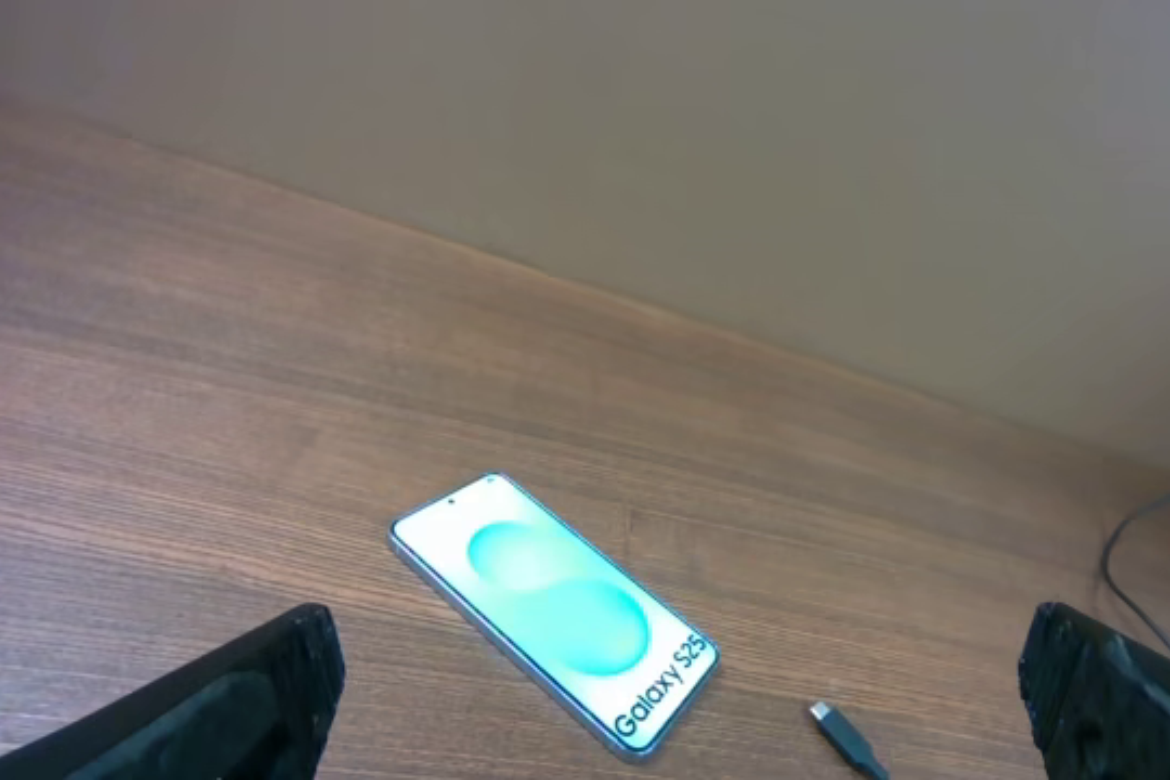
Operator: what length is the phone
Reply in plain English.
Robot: 14.7 cm end to end.
